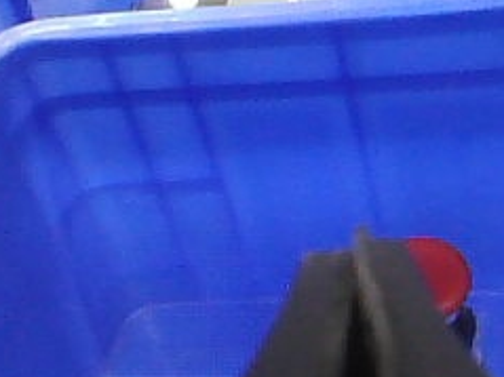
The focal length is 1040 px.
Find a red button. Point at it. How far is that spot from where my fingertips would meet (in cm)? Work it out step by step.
Where the fingertips would meet: pixel (361, 325), depth ≈ 11.7 cm
Red button: pixel (441, 264), depth ≈ 38.8 cm
Ahead = object depth - fingertip depth = 38.8 - 11.7 = 27.1 cm
Right of the fingertips ≈ 3.7 cm
Down from the fingertips ≈ 5.1 cm
Total distance = √(ahead² + right² + down²) = √(27.1² + 3.7² + 5.1²) = 27.8 cm
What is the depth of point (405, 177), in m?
0.428
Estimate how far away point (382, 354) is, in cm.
8.9
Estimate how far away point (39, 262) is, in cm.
42.2
